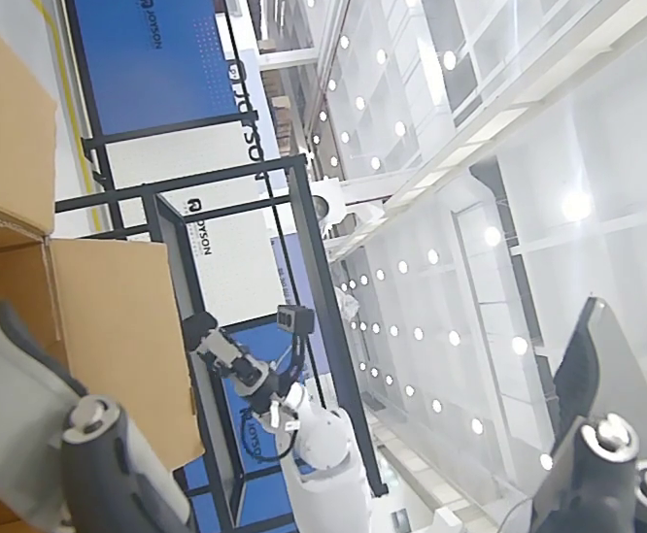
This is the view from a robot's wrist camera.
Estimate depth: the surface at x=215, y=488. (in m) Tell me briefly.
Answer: I'd estimate 1.06 meters.
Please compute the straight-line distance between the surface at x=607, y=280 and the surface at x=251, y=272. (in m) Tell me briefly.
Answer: They're about 3.41 meters apart.
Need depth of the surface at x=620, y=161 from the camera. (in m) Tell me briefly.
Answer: It's roughly 4.13 meters from the lens.
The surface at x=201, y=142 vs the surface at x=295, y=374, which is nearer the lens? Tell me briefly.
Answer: The surface at x=295, y=374.
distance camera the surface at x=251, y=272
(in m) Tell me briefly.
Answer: That's 3.29 meters.
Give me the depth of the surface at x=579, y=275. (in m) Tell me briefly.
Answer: Around 4.52 meters.
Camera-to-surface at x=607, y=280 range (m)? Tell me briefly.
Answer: Looks like 4.29 meters.
